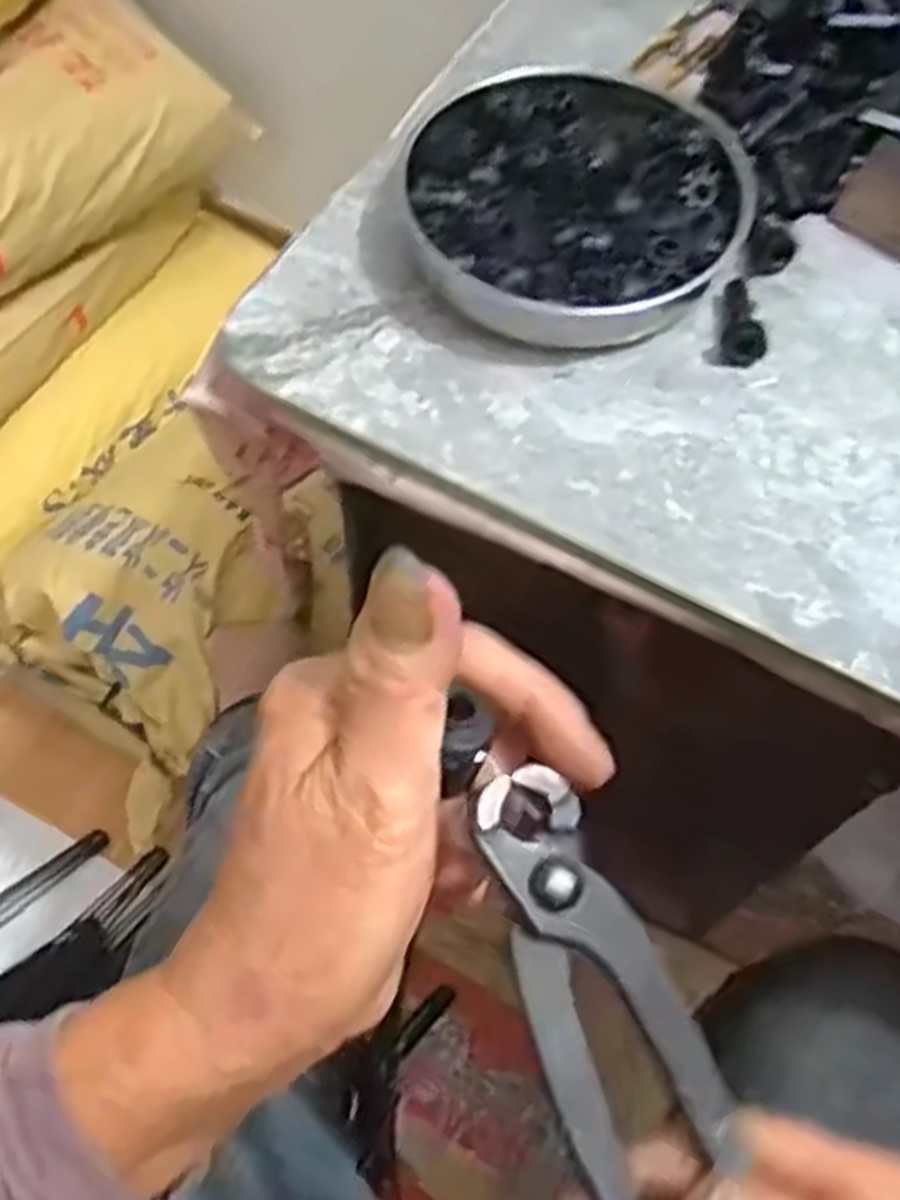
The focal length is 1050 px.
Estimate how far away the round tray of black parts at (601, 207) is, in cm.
43.5
